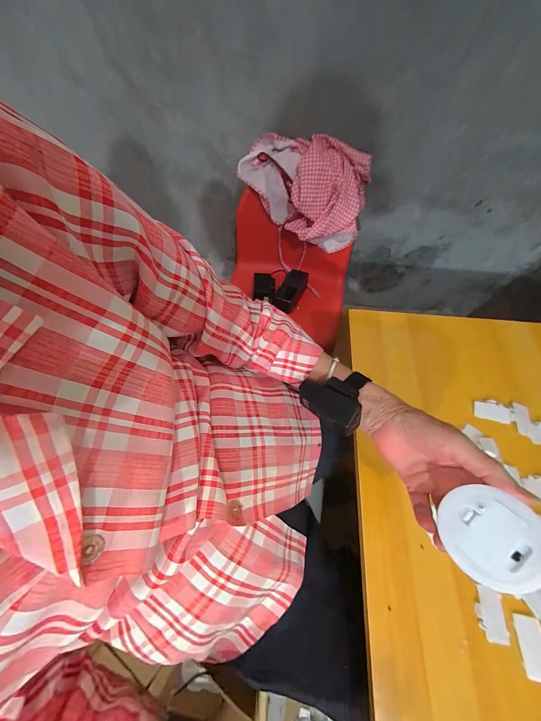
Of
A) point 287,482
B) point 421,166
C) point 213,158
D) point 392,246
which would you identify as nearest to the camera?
point 287,482

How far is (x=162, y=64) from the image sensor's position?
503mm

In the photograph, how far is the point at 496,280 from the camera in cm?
84.6

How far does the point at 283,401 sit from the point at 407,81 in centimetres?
62.4

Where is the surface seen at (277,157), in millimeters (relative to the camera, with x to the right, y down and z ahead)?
(17, -484, 579)

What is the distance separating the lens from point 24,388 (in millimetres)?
115

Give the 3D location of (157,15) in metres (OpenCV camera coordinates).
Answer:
(-0.194, -0.592, 0.417)

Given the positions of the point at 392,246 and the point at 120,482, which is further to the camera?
the point at 392,246

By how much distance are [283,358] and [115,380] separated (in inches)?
7.42

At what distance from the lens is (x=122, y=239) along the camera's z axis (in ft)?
0.485

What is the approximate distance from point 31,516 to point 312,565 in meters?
0.329

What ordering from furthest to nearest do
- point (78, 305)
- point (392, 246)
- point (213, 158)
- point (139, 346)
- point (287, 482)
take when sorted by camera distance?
point (392, 246), point (213, 158), point (287, 482), point (139, 346), point (78, 305)

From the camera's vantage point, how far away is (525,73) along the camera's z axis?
44.0 cm

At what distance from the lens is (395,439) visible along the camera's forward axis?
0.249 m

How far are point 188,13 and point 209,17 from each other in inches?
1.69

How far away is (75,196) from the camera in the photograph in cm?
12.9

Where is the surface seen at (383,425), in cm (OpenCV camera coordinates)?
(11.8, 6.8, 25.5)

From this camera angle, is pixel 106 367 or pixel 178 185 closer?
pixel 106 367

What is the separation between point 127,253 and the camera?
0.158m

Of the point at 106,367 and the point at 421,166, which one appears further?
the point at 421,166

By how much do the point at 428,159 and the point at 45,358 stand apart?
83.1 centimetres

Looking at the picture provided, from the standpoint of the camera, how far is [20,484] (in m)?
0.107

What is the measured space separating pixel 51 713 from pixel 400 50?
91.8 centimetres
